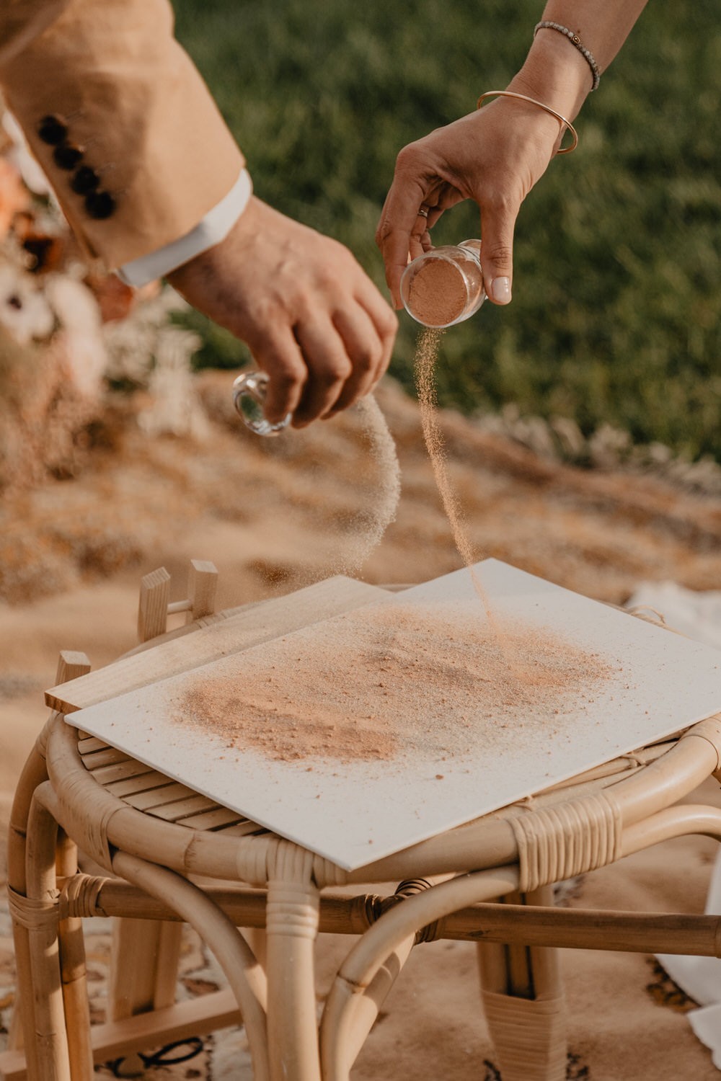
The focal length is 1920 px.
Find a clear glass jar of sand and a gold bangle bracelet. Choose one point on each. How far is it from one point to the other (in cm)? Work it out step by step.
Clear glass jar of sand: pixel (444, 285), depth ≈ 114.5 cm
Gold bangle bracelet: pixel (541, 107), depth ≈ 120.0 cm
Offset across the image ≈ 13.4 cm
Depth offset = 120.0 − 114.5 = 5.5 cm
Total distance = √(offset across the image² + depth offset²) = √(13.4² + 5.5²) = 14.5 cm
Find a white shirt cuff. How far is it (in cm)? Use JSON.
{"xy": [192, 238], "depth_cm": 105.0}
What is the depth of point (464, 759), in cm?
100.7
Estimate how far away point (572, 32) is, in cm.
122.3
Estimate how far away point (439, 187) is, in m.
1.216
